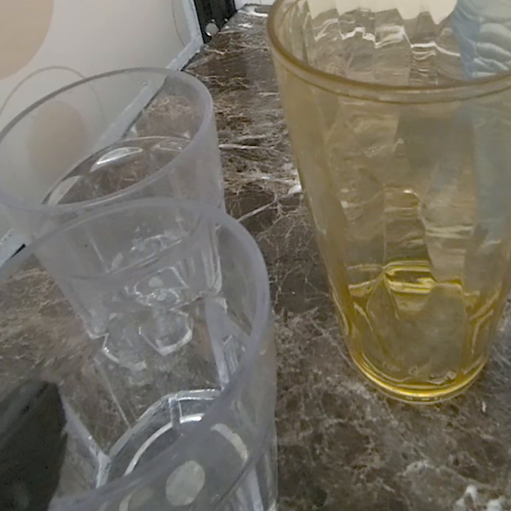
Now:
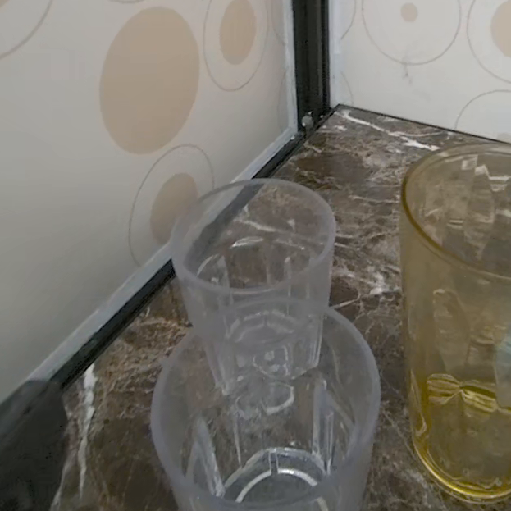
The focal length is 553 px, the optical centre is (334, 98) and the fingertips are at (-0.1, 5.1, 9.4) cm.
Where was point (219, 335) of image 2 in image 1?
[74, 269]
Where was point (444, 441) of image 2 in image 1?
[378, 340]
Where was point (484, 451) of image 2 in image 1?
[429, 340]
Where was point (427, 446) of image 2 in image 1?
[361, 350]
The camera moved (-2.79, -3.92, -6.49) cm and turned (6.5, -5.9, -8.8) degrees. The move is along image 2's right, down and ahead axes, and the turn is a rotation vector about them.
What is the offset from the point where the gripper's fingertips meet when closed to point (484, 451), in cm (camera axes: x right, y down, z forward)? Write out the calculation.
Match in image 1: (429, 340)
Lens distortion: small
Corrected for the turn = (429, 340) rotated by (-6.5, 5.9, 8.8) degrees = (450, 442)
Shift in x = 450 − 484 = -34 px
Pixels from centre = 450 − 334 = 116 px
Depth = (focal length × move right − pixels from centre × move ahead) / shift = (553 × (-2.79) − 116 × (-6.49)) / (-34) = (-1542.87 − (-752.84)) / (-34) = -790.03 / (-34) = 23.2 cm
Right of the camera ≈ 6.3 cm
Down from the camera ≈ 13.9 cm
From the fingertips = (right, down, depth) − fingertips = (6.3, 13.9, 23.2) − (-0.1, 5.1, 9.4) = (6.4, 8.8, 13.8) cm
Would closing now pinch that exact spot? no
